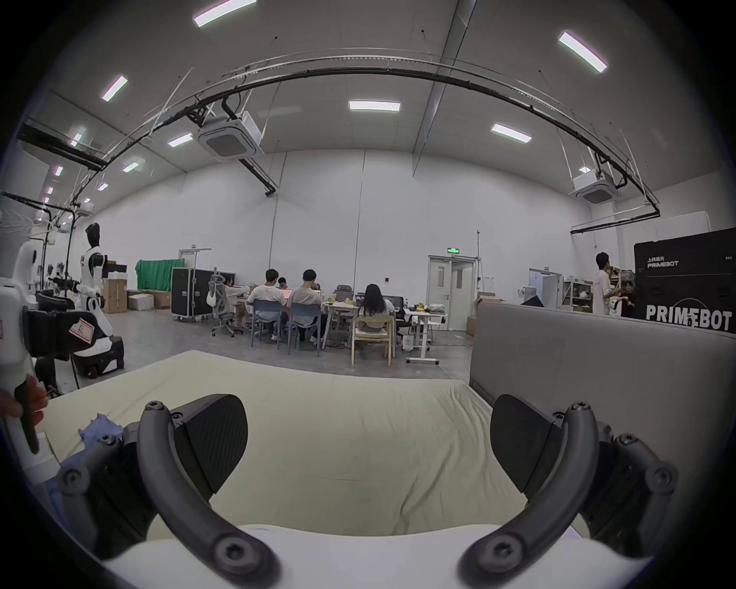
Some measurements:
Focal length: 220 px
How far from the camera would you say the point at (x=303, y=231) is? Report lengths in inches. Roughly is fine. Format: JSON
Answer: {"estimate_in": 240}
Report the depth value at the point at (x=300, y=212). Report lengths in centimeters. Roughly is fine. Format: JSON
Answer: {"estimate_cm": 610}
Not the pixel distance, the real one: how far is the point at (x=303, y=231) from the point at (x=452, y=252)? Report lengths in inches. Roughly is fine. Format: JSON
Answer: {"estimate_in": 176}
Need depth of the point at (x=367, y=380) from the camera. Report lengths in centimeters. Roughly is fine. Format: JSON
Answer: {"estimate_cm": 126}
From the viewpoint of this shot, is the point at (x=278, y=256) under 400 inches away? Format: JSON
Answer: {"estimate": true}
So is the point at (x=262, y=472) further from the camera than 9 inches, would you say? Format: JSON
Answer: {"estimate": true}
